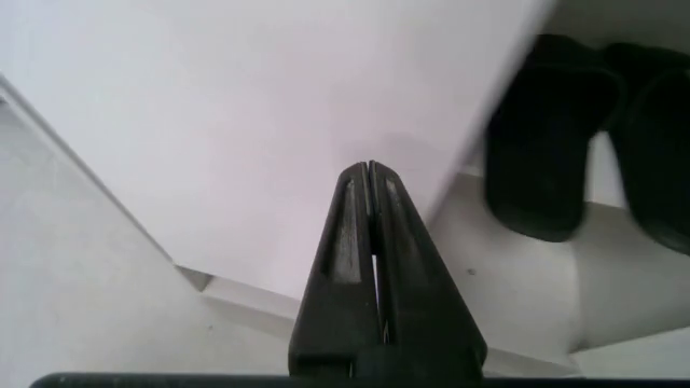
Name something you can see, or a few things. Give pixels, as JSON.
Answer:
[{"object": "black slippers", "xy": [539, 140]}]

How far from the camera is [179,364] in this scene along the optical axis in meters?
0.468

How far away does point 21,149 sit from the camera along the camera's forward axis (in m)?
0.614
